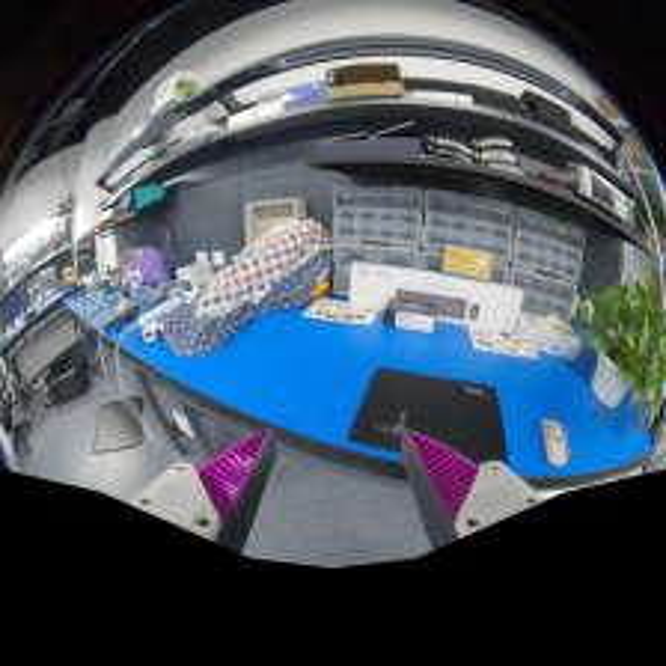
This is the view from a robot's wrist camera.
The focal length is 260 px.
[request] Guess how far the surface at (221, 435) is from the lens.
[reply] 129.0cm
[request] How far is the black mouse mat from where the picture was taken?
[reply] 41.6cm
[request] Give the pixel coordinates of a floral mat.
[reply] I can't answer that: there isn't a floral mat in the photo.
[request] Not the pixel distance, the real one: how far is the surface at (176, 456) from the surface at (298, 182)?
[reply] 158.6cm
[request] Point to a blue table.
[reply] (283, 373)
